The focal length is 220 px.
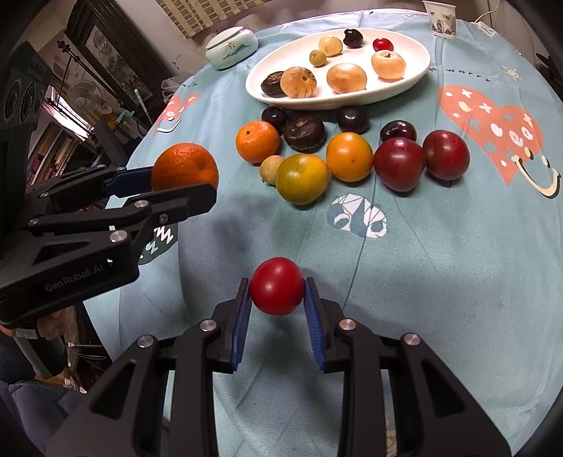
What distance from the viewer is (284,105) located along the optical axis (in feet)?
0.650

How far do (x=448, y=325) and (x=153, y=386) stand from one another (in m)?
0.157

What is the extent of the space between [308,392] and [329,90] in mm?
294

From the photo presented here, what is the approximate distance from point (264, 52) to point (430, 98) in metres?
0.388

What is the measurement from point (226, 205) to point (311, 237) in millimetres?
96

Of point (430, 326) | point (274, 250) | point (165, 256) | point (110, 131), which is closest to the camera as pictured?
point (430, 326)

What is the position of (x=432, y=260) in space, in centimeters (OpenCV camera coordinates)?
(10.3, 2.0, 11.7)

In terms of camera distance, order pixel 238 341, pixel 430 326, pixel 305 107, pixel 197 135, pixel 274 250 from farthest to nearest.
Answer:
pixel 197 135 → pixel 305 107 → pixel 274 250 → pixel 430 326 → pixel 238 341

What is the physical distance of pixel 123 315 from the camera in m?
0.214

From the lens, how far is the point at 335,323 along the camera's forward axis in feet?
0.269

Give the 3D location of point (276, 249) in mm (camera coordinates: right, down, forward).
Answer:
(-2, 15, 169)

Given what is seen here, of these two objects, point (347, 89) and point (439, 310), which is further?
point (347, 89)

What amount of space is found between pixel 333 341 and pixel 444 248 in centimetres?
10.7

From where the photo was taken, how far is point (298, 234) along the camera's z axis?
0.547 feet

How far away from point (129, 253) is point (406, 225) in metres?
0.160

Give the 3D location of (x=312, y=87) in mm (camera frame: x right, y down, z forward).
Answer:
(38, -160, 201)

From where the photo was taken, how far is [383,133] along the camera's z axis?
15.1cm

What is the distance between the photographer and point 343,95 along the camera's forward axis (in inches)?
6.27

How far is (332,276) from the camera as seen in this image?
143mm

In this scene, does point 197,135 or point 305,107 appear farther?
point 197,135

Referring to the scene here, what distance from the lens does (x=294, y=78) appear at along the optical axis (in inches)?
7.55

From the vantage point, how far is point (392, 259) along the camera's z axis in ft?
0.428
